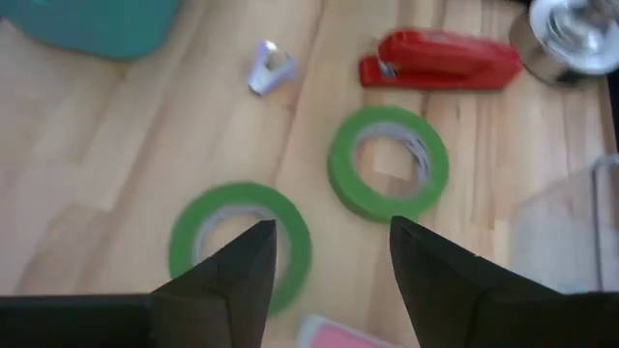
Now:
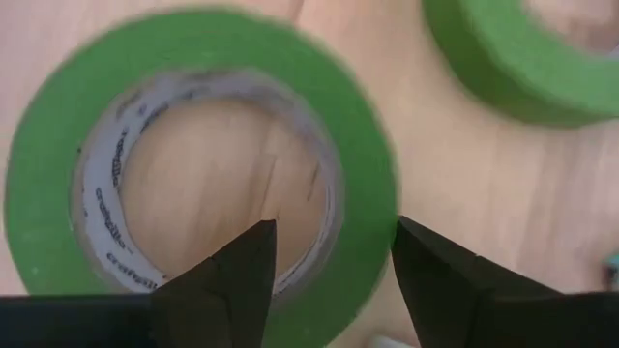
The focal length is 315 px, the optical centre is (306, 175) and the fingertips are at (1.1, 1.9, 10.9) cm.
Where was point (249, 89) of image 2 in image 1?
[253, 209]
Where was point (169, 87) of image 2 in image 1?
[225, 210]
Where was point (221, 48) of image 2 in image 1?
[244, 197]
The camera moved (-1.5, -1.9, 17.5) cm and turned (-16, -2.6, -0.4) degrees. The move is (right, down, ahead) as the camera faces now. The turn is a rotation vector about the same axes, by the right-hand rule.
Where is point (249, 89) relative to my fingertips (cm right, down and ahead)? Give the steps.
In image 1: (253, 209)
Lens distortion: small
Corrected for the turn = (253, 209) rotated by (16, 2.6, 0.4) degrees = (267, 120)
Parallax in y = 120 - 89 = 31 px
Pixels from centre = 120 - 175 = -55 px
Depth = (focal length * move down - pixels from centre * move ahead) / parallax = (315 * (-1.9) - (-55) * 17.5) / 31 = (-598.5 - (-962.5)) / 31 = 364 / 31 = 11.7 cm
Right of the camera = (x - centre x) * depth / focal length = (249 - 306) * 11.7 / 315 = -2.1 cm
Down from the camera = (y - centre y) * depth / focal length = (89 - 175) * 11.7 / 315 = -3.2 cm
From the fingertips = (right, down, depth) - fingertips = (-2.1, -3.2, 11.7) - (1.1, 1.9, 10.9) = (-3.2, -5.1, 0.8) cm
If I closed now, would that point be between the fingertips? no
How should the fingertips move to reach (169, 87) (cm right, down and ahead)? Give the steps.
In image 1: (225, 210)
Lens distortion: small
Corrected for the turn = (225, 210) rotated by (16, 2.6, 0.4) degrees = (240, 121)
Parallax in x = 240 - 169 = 71 px
Pixels from centre = 240 - 306 = -66 px
Depth = (focal length * move right - pixels from centre * move ahead) / parallax = (315 * (-1.5) - (-66) * 17.5) / 71 = (-472.5 - (-1155)) / 71 = 682.5 / 71 = 9.6 cm
Right of the camera = (x - centre x) * depth / focal length = (169 - 306) * 9.6 / 315 = -4.2 cm
Down from the camera = (y - centre y) * depth / focal length = (87 - 175) * 9.6 / 315 = -2.7 cm
From the fingertips = (right, down, depth) - fingertips = (-4.2, -2.7, 9.6) - (1.1, 1.9, 10.9) = (-5.3, -4.6, -1.3) cm
If I closed now, would that point be between the fingertips? no
